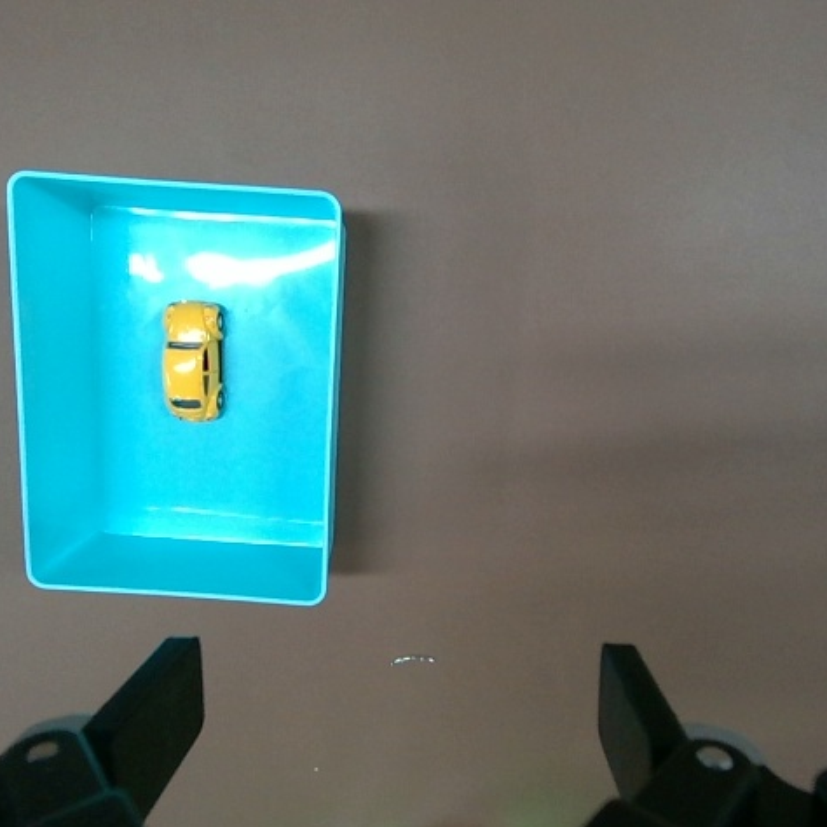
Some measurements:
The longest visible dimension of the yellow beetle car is 10.2 cm.
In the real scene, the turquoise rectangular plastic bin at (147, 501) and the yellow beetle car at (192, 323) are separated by 18.2 cm, point to point.
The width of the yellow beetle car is 4.7 cm.
